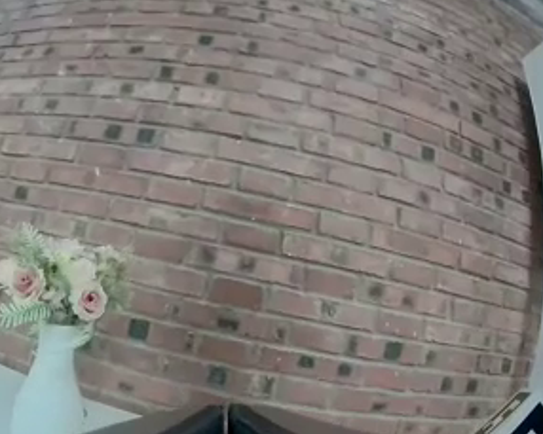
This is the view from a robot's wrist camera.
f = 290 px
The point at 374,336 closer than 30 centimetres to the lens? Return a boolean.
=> False
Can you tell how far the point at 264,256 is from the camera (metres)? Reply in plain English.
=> The camera is separated from the point at 264,256 by 0.589 metres.
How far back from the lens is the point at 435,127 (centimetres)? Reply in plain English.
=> The camera sees the point at 435,127 at a depth of 73.8 centimetres.
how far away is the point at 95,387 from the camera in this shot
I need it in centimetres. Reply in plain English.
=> Measured from the camera, the point at 95,387 is 46.7 centimetres away.
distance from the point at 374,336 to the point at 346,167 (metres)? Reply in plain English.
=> The Euclidean distance from the point at 374,336 to the point at 346,167 measures 0.382 metres.
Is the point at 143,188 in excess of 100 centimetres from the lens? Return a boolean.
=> False
